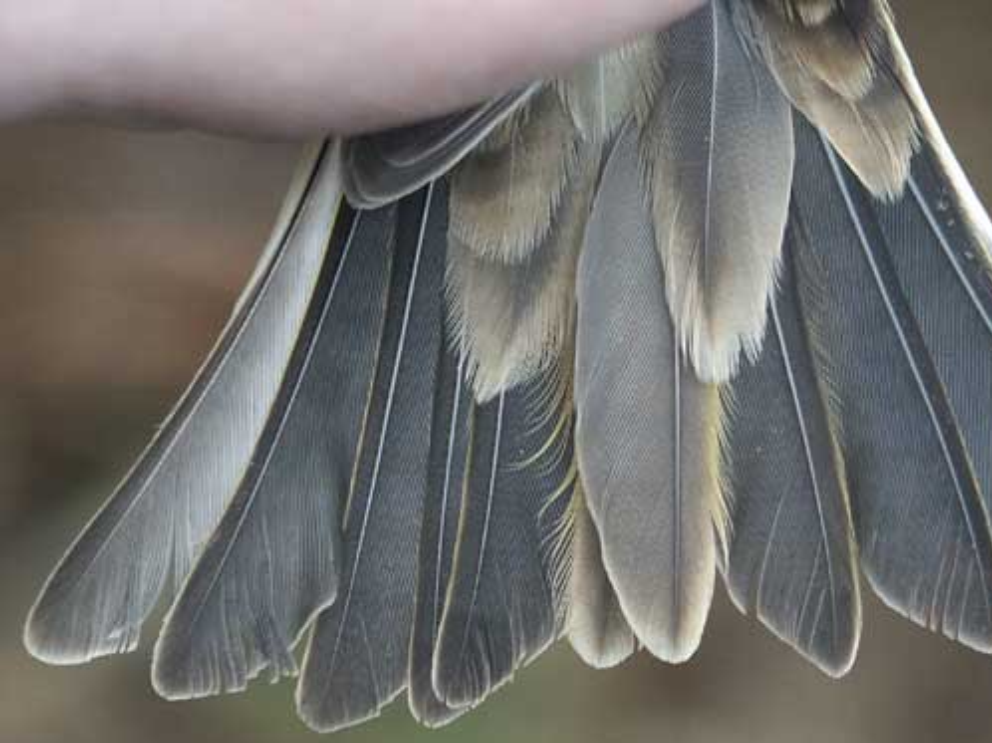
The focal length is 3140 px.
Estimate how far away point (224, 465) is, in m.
0.27
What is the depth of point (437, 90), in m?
0.25
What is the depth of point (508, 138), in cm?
27.0
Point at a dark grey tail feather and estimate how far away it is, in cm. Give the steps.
Position in the image: (385, 489)
Edges: (341, 728), (433, 186)
Span in the image = √((433 - 341)² + (728 - 186)²) = 550 px
True span ≈ 4.7 cm
Depth = focal length × true span / span in the image = 3140 × 4.7 / 550 = 26.8 cm
